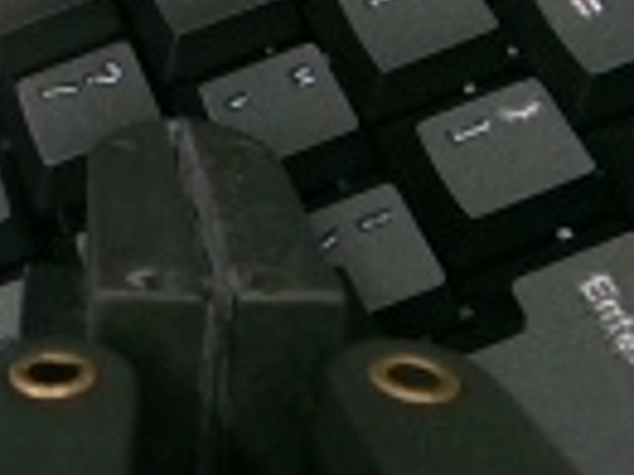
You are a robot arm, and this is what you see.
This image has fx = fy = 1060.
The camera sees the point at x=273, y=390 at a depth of 0.073 m.
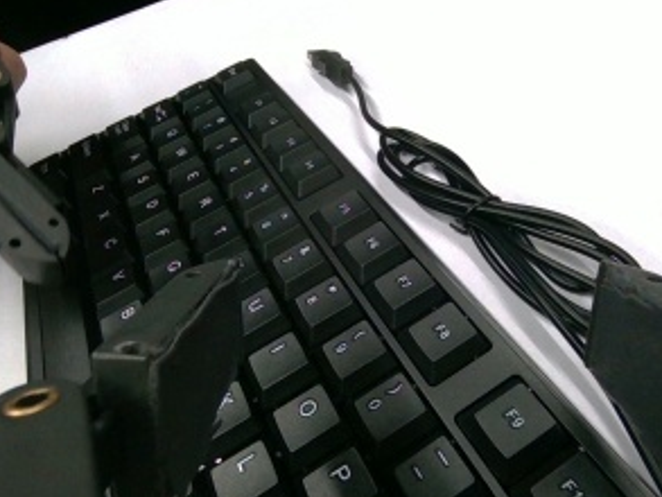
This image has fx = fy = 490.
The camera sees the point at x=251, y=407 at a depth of 0.132 m.
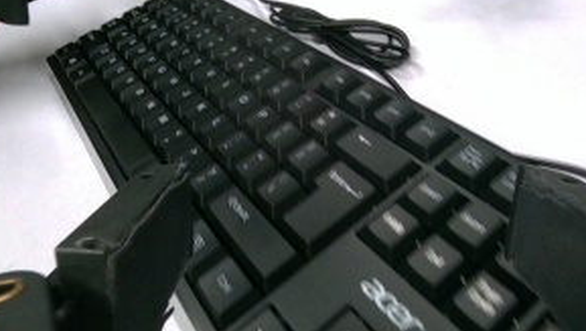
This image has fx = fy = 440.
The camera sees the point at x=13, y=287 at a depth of 0.063 m.
